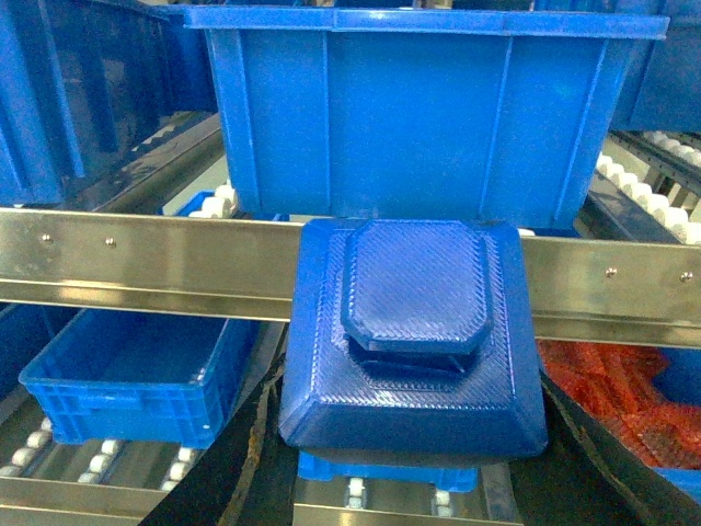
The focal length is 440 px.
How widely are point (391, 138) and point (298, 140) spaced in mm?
77

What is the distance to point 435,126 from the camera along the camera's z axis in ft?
1.147

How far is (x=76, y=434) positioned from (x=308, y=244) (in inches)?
36.05

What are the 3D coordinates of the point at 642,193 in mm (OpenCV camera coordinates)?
(319, -91, 496)

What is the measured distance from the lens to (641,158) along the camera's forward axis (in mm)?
737

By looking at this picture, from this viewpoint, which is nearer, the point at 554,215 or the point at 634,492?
the point at 634,492

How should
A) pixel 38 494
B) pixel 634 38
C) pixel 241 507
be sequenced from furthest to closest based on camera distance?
pixel 38 494
pixel 634 38
pixel 241 507

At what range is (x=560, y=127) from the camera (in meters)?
0.343

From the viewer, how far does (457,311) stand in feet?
0.230

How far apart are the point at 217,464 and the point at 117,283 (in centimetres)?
36.7

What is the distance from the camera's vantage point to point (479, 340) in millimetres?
69

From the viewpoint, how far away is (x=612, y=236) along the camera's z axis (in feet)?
1.318

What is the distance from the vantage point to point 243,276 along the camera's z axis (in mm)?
357

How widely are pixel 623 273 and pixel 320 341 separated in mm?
344

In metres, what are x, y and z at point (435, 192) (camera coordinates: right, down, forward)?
(0.065, -0.071, 0.381)

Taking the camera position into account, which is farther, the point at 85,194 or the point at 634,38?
the point at 85,194

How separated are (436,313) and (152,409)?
802mm

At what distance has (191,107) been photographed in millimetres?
700

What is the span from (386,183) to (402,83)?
82mm

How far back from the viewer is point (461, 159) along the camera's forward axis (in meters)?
0.363

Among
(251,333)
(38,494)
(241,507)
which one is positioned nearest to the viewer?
(241,507)

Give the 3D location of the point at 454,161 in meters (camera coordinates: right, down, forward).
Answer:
(0.078, -0.093, 0.364)
